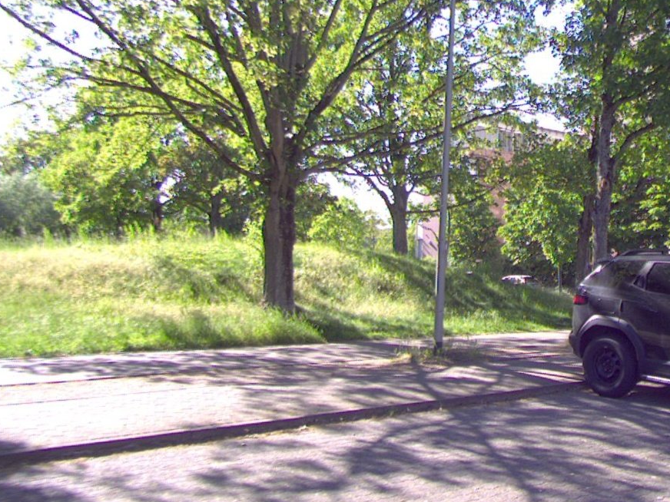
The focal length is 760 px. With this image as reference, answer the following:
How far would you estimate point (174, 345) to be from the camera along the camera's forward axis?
12.2 meters

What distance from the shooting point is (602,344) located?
825cm

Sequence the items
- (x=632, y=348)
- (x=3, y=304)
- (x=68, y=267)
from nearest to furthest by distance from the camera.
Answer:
(x=632, y=348) < (x=3, y=304) < (x=68, y=267)

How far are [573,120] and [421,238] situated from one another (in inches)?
2347

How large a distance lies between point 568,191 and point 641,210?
2923 centimetres

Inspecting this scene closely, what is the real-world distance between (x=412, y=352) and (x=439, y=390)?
2756 millimetres

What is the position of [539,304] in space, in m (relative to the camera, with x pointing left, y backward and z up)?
(-5.62, -20.33, -1.40)

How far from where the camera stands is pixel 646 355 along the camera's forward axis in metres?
7.75

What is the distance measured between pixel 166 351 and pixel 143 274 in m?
5.49

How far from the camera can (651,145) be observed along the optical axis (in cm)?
1517

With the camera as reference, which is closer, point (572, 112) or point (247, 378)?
point (247, 378)

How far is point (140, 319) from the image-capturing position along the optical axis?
43.7ft

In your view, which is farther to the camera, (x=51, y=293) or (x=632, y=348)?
(x=51, y=293)

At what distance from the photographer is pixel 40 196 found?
55.9 meters

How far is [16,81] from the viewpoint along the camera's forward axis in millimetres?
14454

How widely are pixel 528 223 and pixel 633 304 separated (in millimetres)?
42120

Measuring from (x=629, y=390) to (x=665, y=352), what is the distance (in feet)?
2.45

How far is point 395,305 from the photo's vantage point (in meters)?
17.5

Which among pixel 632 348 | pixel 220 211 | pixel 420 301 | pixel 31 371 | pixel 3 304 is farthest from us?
pixel 220 211

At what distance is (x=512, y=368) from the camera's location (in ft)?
30.9

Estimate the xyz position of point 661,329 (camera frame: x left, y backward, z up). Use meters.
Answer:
(-3.45, -7.62, -0.80)

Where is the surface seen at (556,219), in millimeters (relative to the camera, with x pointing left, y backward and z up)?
(-14291, -47752, 1986)

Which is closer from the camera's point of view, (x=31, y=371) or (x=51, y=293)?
(x=31, y=371)
